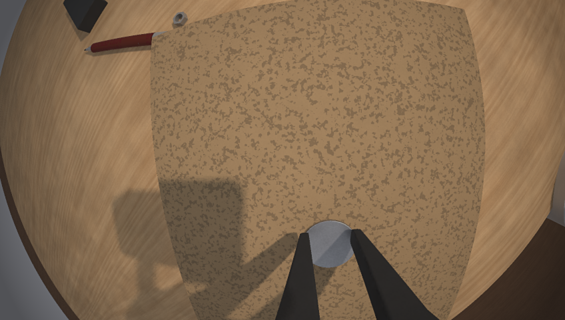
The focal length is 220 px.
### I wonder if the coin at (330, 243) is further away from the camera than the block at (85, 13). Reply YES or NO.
NO.

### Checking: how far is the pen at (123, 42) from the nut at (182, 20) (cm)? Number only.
5.8

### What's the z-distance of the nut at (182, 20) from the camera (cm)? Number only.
12.6

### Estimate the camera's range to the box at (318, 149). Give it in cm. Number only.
9.0

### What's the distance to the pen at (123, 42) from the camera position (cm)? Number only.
13.0

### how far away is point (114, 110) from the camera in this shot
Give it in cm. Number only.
15.0

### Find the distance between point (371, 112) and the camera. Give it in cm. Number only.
8.5

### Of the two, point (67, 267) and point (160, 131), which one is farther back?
point (67, 267)

